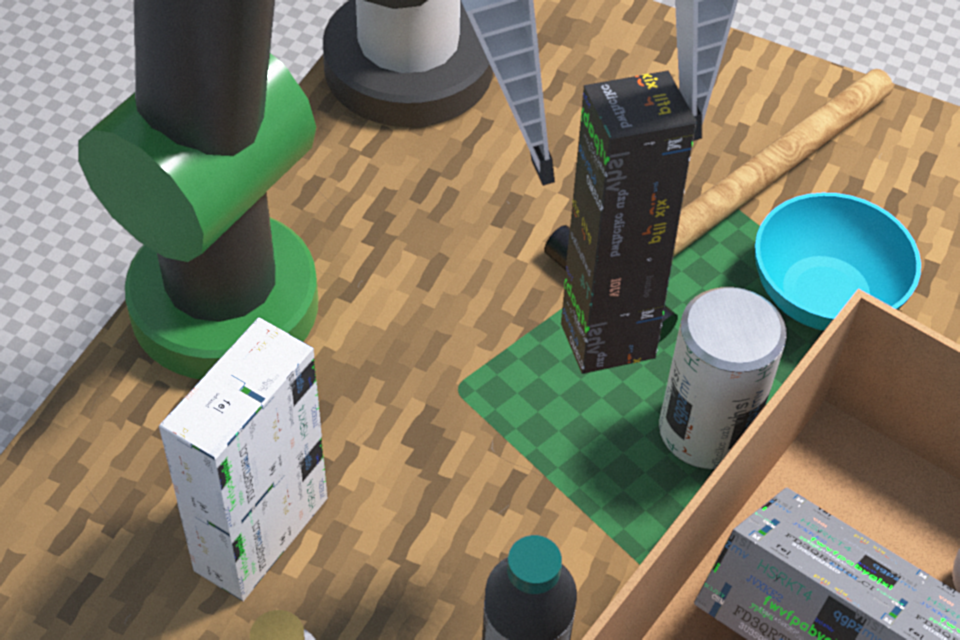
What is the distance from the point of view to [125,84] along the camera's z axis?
83.64 inches

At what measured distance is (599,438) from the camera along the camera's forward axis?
1.086 metres

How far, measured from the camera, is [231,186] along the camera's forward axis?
971 millimetres

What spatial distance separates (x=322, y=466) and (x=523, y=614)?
0.191 m

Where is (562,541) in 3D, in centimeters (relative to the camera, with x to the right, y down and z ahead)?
(5.4, 14.5, 103.8)

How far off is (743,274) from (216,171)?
0.420 m

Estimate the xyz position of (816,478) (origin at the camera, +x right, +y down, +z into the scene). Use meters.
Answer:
(0.226, 0.107, 1.069)

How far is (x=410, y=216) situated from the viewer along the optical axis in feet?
3.943

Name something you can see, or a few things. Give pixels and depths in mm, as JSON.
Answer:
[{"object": "box", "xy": [247, 457], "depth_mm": 906}, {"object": "bottle", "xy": [530, 594], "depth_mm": 885}]

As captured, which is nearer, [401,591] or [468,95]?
[401,591]

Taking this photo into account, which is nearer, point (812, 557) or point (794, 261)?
point (812, 557)

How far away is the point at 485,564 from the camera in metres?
1.026

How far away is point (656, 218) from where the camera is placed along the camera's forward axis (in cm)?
79.0

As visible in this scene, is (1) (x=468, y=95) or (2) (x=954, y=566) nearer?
(2) (x=954, y=566)

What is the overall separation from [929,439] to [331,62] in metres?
0.538

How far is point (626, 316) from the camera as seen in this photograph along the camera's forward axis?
843 mm

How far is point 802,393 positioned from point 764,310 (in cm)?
6.1

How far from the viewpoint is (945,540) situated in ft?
3.421
